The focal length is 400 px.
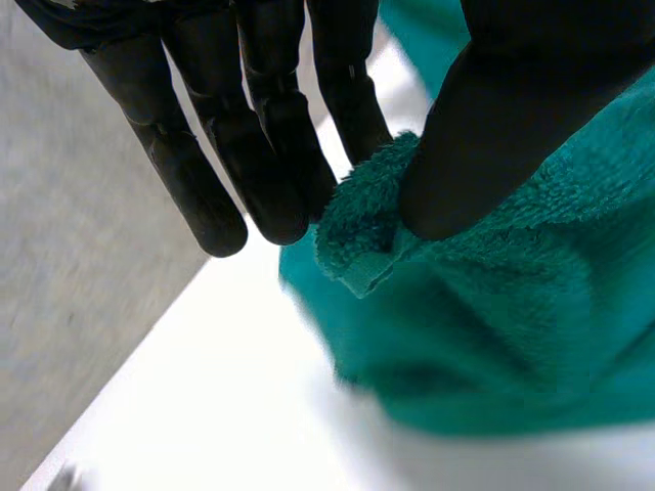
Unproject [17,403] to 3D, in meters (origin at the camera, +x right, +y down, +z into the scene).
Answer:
(-0.424, 0.211, 0.544)

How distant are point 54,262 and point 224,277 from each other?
24.7cm

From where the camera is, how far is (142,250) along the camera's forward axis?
62.7 cm

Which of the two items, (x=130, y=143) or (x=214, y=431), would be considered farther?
(x=130, y=143)

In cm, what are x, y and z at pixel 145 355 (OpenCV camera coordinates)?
(-25.6, 15.0, 56.1)

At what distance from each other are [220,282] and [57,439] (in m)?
0.328

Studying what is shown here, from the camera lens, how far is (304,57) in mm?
781

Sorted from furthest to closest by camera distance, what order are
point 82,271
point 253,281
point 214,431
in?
point 82,271, point 253,281, point 214,431

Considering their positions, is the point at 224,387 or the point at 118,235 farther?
the point at 118,235

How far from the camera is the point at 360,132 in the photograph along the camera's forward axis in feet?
0.470

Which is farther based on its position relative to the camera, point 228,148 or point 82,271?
point 82,271

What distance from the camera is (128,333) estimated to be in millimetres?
616

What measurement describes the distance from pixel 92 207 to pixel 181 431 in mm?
398

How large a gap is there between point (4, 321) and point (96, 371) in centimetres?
13.7

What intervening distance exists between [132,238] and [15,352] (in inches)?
8.39

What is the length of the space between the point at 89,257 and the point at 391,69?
1.931 ft

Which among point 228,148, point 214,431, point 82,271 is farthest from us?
point 82,271

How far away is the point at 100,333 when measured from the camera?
59.7 centimetres

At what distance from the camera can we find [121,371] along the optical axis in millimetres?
592

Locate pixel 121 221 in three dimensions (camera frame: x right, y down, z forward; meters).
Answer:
(-0.316, -0.042, 0.610)

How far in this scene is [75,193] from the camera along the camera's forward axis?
0.577 metres

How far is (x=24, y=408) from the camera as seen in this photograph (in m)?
0.547

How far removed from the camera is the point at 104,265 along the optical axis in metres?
0.598
